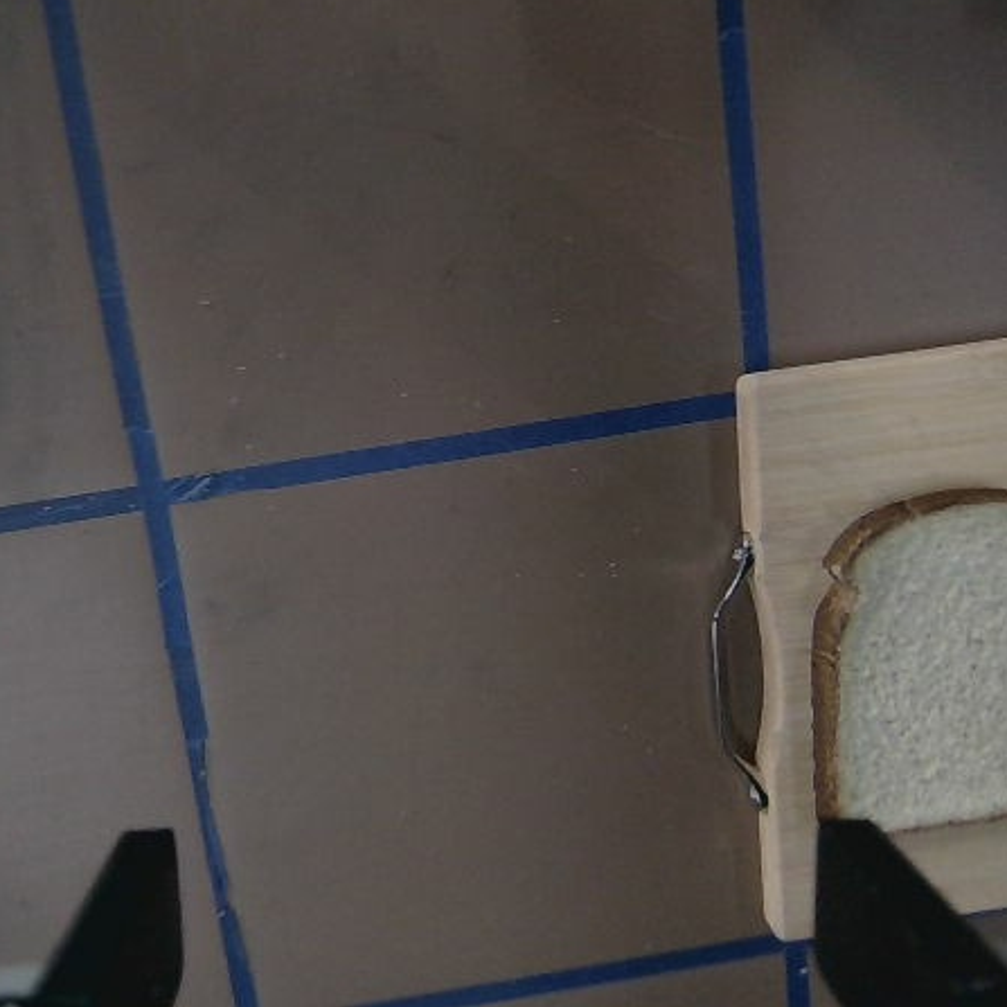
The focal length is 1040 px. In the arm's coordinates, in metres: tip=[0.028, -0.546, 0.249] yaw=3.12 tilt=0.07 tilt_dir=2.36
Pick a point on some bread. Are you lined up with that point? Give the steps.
Bread: at (951, 625)
Spot straight below the gripper: (414, 530)
Gap right in the image ≈ 0.206 m
Gap up in the image ≈ -0.038 m
Image right, in the arm's axes = (cos(yaw), sin(yaw)) = (cos(3.12), sin(3.12)) = (-1.000, 0.022)
Image up, in the arm's axes = (-sin(yaw), cos(yaw)) = (-0.022, -1.000)
Move = gap right × image right + gap up × image up = 0.206 × (-1.000, 0.022) + (-0.038) × (-0.022, -1.000) = (-0.205, 0.043) m
Goal = tip + move = (0.028, -0.546) + (-0.205, 0.043) = (-0.177, -0.503) m
Distance to move = √((-0.205)² + 0.043²) = 0.209 m
Lined up (within 0.02 m)? 0.209 ≥ 0.02, so no
